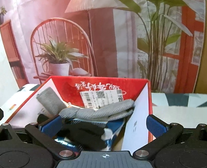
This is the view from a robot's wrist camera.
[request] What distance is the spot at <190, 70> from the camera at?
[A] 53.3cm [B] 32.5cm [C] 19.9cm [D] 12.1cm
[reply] A
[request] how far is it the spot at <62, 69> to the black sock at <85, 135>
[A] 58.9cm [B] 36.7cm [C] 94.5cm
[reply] A
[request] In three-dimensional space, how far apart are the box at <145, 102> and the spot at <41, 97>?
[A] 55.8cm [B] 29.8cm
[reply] B
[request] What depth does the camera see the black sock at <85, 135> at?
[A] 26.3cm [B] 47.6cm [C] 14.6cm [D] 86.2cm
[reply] A
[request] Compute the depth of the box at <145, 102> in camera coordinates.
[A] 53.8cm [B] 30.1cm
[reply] B
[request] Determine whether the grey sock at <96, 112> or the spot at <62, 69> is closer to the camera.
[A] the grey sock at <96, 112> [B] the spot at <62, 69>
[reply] A
